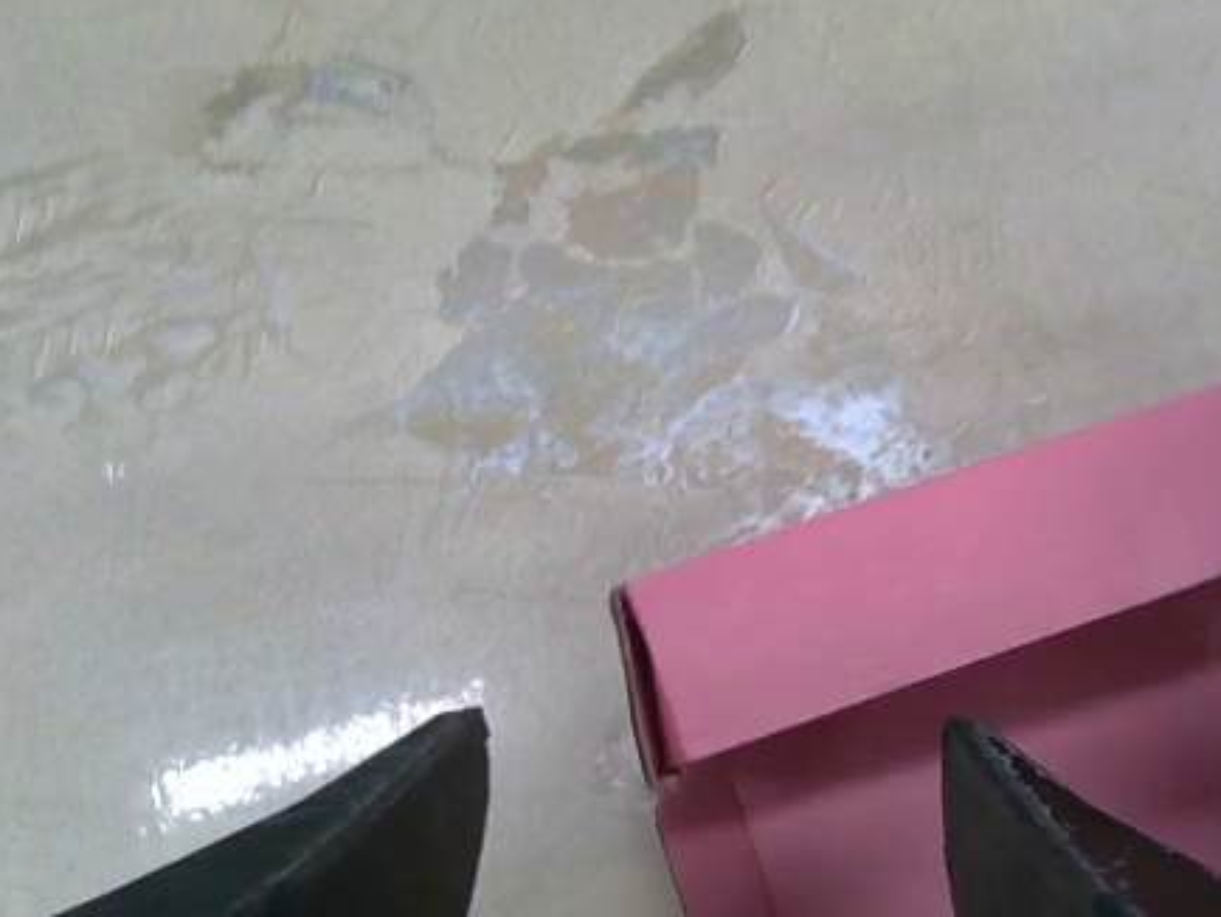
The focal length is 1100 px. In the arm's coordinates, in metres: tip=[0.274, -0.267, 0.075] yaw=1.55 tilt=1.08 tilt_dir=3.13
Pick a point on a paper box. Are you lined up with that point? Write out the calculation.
Paper box: at (1076, 592)
Spot straight below the gripper: (711, 747)
Error right in the picture: about 0.047 m
Error up in the picture: about 0.018 m
Picture right, in the arm's axes = (cos(yaw), sin(yaw)) = (cos(1.55), sin(1.55)) = (0.021, 1.000)
Picture up, in the arm's axes = (-sin(yaw), cos(yaw)) = (-1.000, 0.021)
Move = error right * picture right + error up * picture up = 0.047 * (0.021, 1.000) + 0.018 * (-1.000, 0.021) = (-0.017, 0.047) m
Target = tip + move = (0.274, -0.267) + (-0.017, 0.047) = (0.257, -0.220) m
Length of the move = sqrt((-0.017)^2 + 0.047^2) = 0.050 m
Lined up (within 0.02 m)? 0.050 >= 0.02, so no
